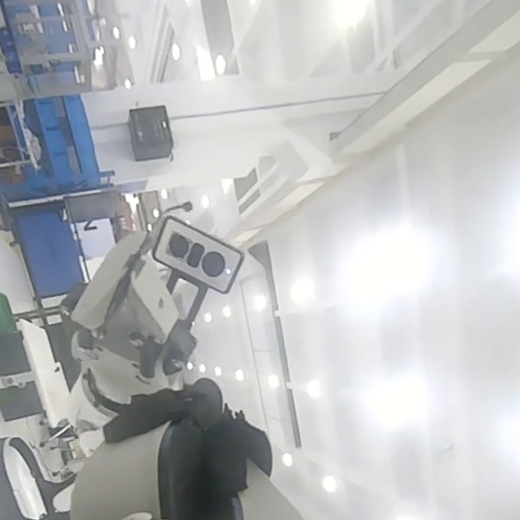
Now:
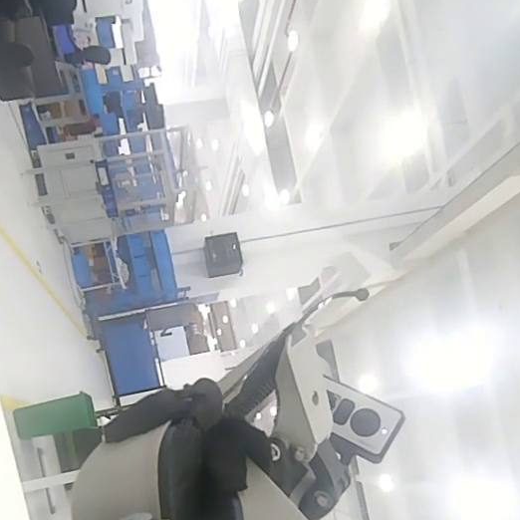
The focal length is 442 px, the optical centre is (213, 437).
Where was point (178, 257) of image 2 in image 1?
[99, 133]
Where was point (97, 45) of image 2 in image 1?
out of view
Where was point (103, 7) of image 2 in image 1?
out of view
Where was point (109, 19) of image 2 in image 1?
out of view
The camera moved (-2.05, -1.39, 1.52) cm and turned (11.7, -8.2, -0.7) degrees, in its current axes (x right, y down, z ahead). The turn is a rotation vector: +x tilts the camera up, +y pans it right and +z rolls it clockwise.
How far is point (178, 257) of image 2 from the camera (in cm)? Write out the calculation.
Match in image 1: (99, 133)
Lens distortion: small
Corrected for the turn = (99, 133) rotated by (-11.7, 8.2, 0.7) degrees = (176, 256)
Parallax in x = 176 - 178 = -2 px, too small to triangulate
Depth by eye ≈ 543.0 cm
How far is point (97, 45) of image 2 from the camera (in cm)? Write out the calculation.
Match in image 1: out of view, so can't triangulate
Depth by eye ≈ 399.6 cm
